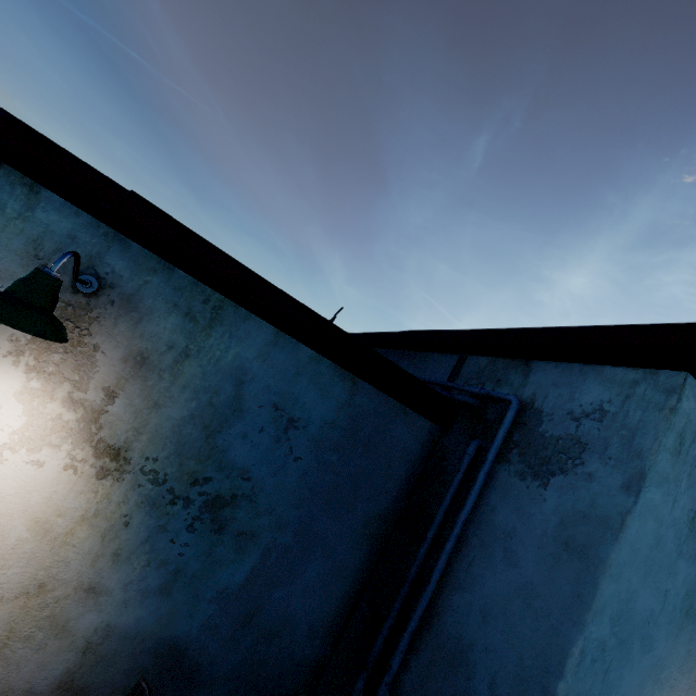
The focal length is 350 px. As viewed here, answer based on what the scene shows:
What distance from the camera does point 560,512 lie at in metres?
2.05

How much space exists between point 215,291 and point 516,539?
2.61 m

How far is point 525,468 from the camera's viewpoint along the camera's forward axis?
2381 millimetres

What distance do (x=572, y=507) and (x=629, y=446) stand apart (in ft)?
1.52

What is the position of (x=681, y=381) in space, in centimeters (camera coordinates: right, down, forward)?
(181, 18, 189)

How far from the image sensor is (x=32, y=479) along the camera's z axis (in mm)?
2199

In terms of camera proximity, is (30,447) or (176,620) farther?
(176,620)

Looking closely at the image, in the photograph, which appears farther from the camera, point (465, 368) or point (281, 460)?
point (465, 368)

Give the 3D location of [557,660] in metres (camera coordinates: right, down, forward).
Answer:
(1.03, 1.54, 1.71)

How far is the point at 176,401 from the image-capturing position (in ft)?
8.12

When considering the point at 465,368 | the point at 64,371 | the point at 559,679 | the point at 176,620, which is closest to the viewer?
the point at 559,679

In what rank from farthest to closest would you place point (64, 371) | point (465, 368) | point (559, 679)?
point (465, 368), point (64, 371), point (559, 679)

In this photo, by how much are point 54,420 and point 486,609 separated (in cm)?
294

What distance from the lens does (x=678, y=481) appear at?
1895mm

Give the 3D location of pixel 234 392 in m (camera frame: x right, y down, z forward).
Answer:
(-0.85, 0.33, 2.61)

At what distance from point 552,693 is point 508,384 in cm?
187

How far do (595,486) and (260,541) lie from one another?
91.5 inches

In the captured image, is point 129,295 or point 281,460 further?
point 281,460

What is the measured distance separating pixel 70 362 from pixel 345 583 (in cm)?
271

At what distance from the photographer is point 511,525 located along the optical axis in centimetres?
225

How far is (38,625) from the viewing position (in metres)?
2.23

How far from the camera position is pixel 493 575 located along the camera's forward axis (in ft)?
7.16

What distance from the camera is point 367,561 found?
119 inches
